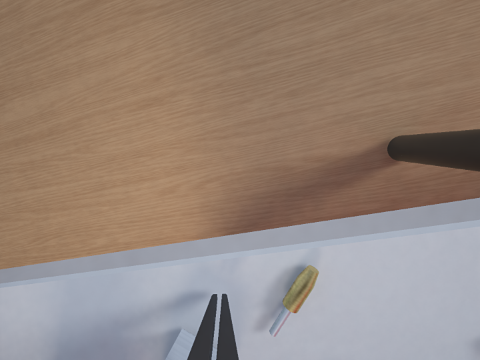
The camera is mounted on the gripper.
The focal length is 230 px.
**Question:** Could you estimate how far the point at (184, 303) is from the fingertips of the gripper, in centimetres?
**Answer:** 2.6

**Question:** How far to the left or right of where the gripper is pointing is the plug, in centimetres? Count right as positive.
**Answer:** 3.5

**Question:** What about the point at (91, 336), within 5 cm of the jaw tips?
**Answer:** No.

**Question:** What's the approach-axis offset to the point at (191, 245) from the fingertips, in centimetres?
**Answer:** 3.3

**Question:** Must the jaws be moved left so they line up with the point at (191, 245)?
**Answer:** Yes.

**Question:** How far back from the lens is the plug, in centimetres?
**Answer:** 10.3

